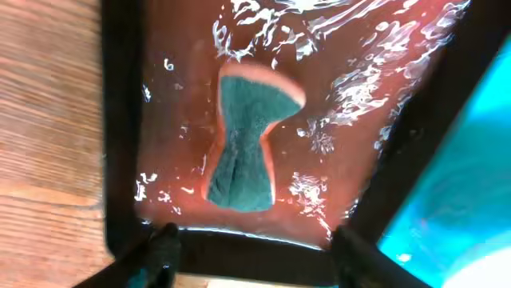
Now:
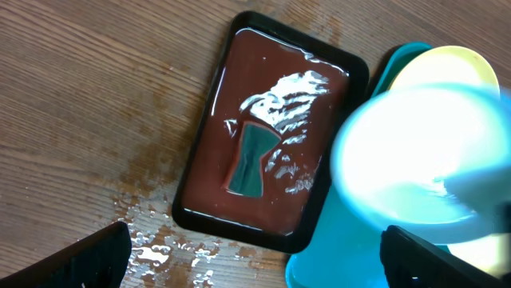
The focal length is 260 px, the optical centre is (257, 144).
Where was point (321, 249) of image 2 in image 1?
hidden
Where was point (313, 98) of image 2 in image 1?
out of view
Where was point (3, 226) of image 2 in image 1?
out of view
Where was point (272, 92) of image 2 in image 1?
out of view
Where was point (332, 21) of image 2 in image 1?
out of view
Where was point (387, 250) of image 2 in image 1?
on the gripper
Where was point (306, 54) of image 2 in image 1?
out of view
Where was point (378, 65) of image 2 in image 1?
out of view
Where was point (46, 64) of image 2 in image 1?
out of view
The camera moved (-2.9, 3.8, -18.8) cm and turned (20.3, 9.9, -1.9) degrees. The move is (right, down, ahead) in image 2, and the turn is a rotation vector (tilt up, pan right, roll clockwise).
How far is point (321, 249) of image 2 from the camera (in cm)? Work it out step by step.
Match in image 1: hidden, so can't triangulate
Estimated depth ~ 39.5 cm
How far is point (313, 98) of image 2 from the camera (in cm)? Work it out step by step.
Match in image 1: out of view, so can't triangulate
Estimated depth ~ 35.7 cm
